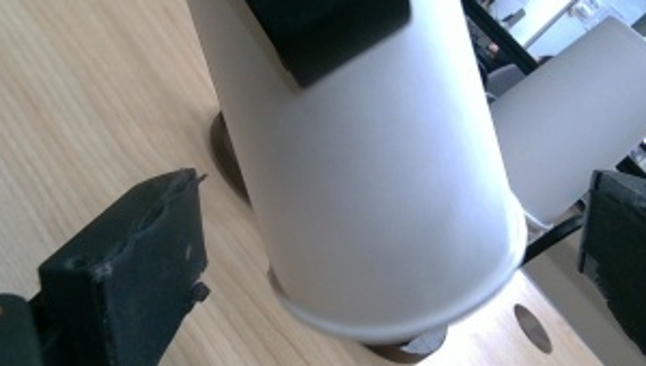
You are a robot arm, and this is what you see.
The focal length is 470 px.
Depth of the point at (x=319, y=229) from the viewer? Report lengths in centimetres.
=> 10.6 cm
checking depth order, the point at (x=123, y=280) or the point at (x=444, y=240) nearer the camera?
=> the point at (x=123, y=280)
What is the distance between the camera and the point at (x=332, y=177)? Report lengths in centimetres.
=> 9.8 cm
